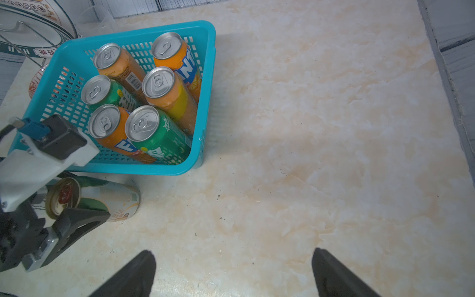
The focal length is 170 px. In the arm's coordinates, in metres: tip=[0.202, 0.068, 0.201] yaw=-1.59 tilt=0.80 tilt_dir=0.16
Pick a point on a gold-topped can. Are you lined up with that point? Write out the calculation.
Gold-topped can: pixel (103, 196)
Spot straight below the gripper: (256, 228)
Error right in the image ≈ -0.227 m
Error up in the image ≈ 0.044 m
Image right, in the arm's axes = (cos(yaw), sin(yaw)) = (cos(-1.59), sin(-1.59)) = (-0.019, -1.000)
Image up, in the arm's axes = (-sin(yaw), cos(yaw)) = (1.000, -0.019)
Move = error right · image right + error up · image up = -0.227 · (-0.019, -1.000) + 0.044 · (1.000, -0.019) = (0.048, 0.226) m
Target = tip + move = (0.202, 0.068) + (0.048, 0.226) = (0.250, 0.294) m
Length of the move = √(0.048² + 0.226²) = 0.231 m
Lined up (within 0.02 m)? 0.231 ≥ 0.02, so no
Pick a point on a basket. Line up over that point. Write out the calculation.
Basket: pixel (134, 169)
Spot straight below the gripper: (256, 228)
Error right in the image ≈ -0.160 m
Error up in the image ≈ 0.075 m
Image right, in the arm's axes = (cos(yaw), sin(yaw)) = (cos(-1.59), sin(-1.59)) = (-0.019, -1.000)
Image up, in the arm's axes = (-sin(yaw), cos(yaw)) = (1.000, -0.019)
Move = error right · image right + error up · image up = -0.160 · (-0.019, -1.000) + 0.075 · (1.000, -0.019) = (0.078, 0.159) m
Target = tip + move = (0.202, 0.068) + (0.078, 0.159) = (0.280, 0.227) m
Length of the move = √(0.078² + 0.159²) = 0.177 m
Lined up to begin with (within 0.02 m)? 0.177 ≥ 0.02, so no
